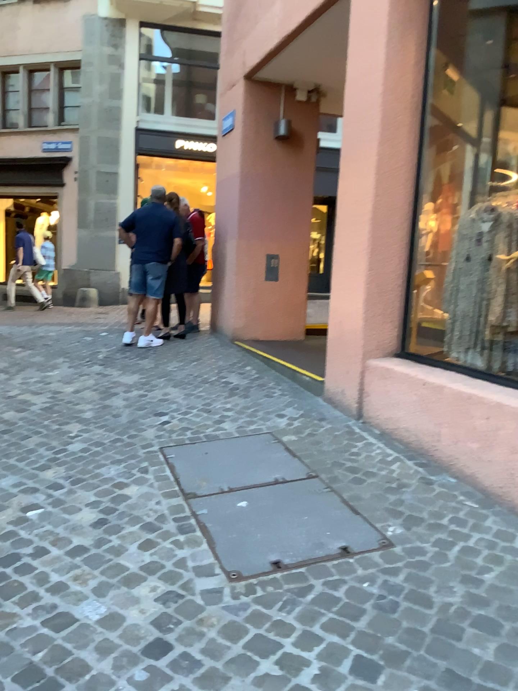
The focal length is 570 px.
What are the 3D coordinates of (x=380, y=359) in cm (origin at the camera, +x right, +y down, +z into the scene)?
(81, 14, 378)

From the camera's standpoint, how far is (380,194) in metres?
3.76

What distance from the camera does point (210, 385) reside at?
14.9 feet

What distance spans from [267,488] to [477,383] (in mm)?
1206

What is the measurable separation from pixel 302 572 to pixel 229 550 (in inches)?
12.3

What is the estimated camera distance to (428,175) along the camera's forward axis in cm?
374

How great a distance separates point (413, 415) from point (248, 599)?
1.74 meters

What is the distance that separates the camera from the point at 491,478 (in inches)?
107

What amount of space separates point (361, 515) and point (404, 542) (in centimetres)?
26

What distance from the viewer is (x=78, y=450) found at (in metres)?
3.31

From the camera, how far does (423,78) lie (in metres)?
3.60

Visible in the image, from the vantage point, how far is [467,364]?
365cm

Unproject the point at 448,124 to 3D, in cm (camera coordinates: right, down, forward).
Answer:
(124, -139, 373)

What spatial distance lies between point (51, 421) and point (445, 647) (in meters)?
2.86

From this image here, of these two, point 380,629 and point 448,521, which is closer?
point 380,629

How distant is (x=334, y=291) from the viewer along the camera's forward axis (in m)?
4.09

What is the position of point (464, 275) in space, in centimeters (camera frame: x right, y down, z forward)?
(134, -41, 371)

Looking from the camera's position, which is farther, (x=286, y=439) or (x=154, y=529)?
(x=286, y=439)

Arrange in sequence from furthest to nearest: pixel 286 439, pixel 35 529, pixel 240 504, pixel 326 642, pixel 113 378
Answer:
pixel 113 378
pixel 286 439
pixel 240 504
pixel 35 529
pixel 326 642

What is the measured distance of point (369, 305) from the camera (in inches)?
152

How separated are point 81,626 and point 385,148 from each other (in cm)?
319

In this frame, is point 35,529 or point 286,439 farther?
point 286,439

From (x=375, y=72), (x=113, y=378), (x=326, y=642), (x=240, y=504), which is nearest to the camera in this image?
(x=326, y=642)
